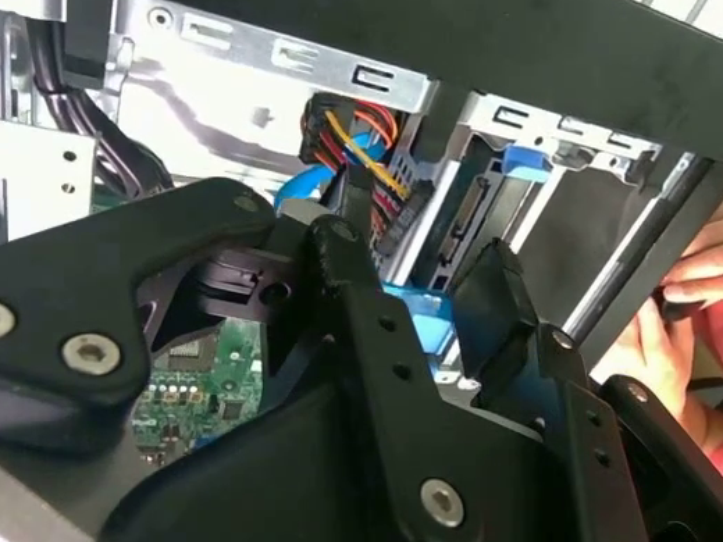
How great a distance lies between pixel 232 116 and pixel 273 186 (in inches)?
2.09

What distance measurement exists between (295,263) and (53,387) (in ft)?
0.171

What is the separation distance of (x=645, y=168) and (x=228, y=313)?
0.168m

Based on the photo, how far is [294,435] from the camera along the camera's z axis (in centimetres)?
7.1

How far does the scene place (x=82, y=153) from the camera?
15.2 centimetres

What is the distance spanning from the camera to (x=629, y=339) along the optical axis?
481 mm

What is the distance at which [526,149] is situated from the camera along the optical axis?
19.3cm

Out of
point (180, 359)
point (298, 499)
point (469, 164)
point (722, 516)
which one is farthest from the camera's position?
point (180, 359)

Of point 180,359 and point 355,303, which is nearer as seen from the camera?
point 355,303

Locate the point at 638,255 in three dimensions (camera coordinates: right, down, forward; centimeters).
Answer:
(11.3, -0.7, 22.0)

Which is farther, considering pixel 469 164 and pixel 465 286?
pixel 469 164

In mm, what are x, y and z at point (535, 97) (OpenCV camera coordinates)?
(52, -52, 162)

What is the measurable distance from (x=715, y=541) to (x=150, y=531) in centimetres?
8.5

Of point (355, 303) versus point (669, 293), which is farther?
point (669, 293)

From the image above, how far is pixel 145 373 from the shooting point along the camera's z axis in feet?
0.218

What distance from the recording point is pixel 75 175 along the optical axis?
6.12 inches

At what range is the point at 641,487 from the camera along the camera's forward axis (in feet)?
0.326

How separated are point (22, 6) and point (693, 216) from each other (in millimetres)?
224

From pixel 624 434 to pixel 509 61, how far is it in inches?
4.04

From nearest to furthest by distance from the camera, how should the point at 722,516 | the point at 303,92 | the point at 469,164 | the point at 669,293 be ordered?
1. the point at 722,516
2. the point at 469,164
3. the point at 303,92
4. the point at 669,293

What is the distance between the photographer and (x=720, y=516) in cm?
8.6

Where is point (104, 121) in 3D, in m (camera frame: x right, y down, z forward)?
(-0.085, -0.050, 0.185)

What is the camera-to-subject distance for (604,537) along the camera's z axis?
0.068 m
